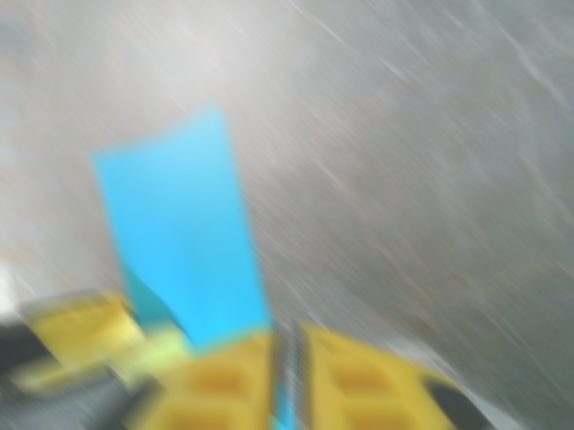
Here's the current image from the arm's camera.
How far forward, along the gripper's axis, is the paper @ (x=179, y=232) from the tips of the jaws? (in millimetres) 72 millimeters.
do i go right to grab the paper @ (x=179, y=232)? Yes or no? No.
